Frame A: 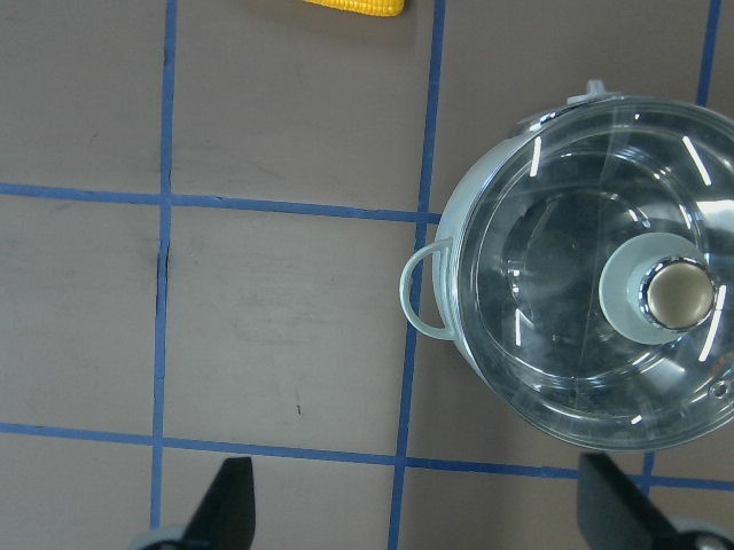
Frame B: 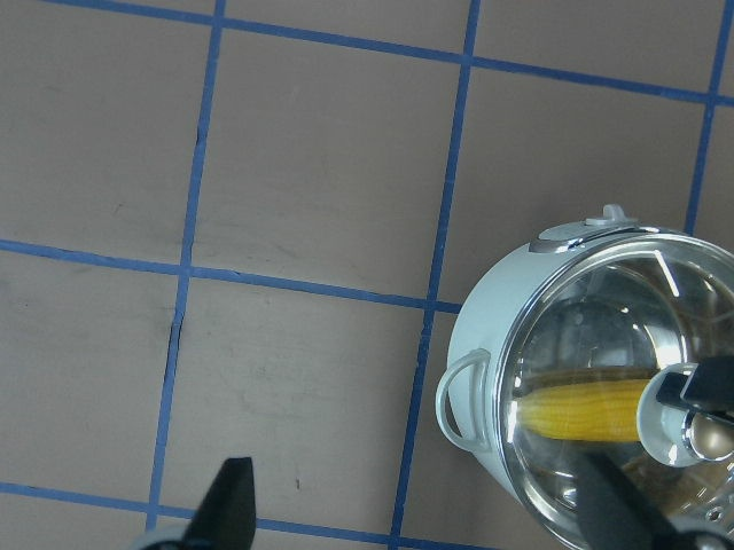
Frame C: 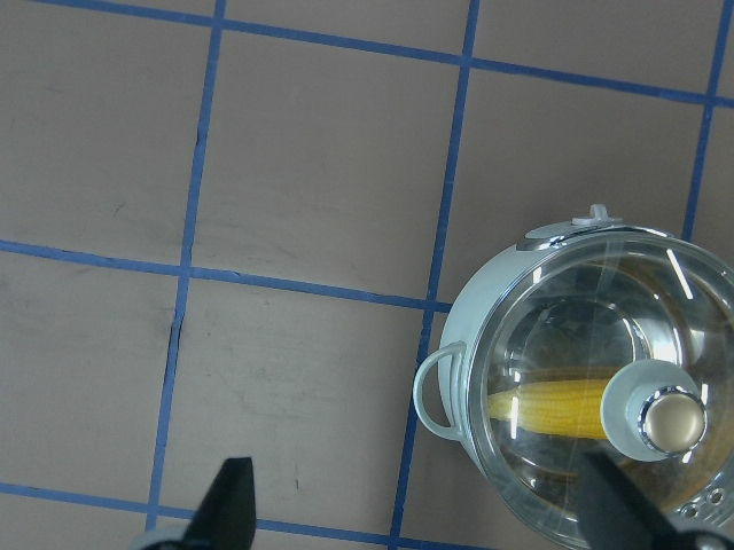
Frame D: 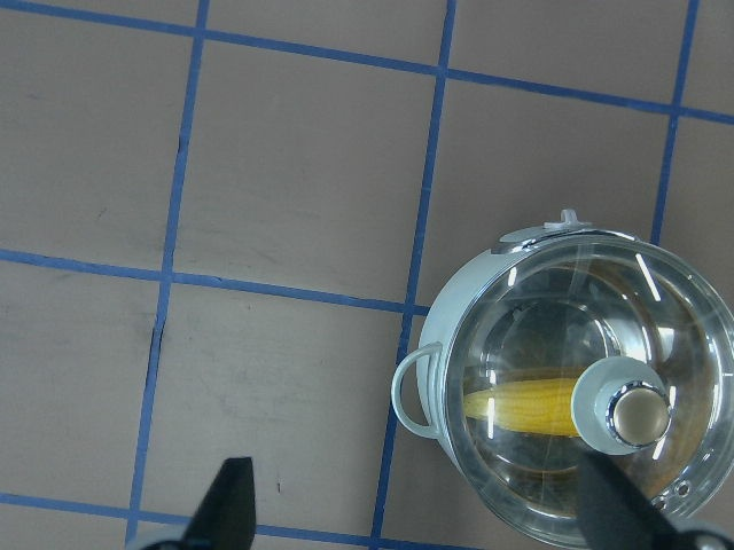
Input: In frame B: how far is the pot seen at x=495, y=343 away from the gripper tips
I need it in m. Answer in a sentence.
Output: From the end effector fingertips to the pot seen at x=495, y=343 it is 0.226 meters.
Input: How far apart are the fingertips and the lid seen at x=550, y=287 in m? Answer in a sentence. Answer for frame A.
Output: Measured at the fingertips, my distance to the lid seen at x=550, y=287 is 0.329 meters.
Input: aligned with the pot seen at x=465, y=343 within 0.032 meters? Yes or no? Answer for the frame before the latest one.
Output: no
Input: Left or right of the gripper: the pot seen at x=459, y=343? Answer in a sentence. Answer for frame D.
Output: The lateral correction needed for the pot seen at x=459, y=343 is to the right.
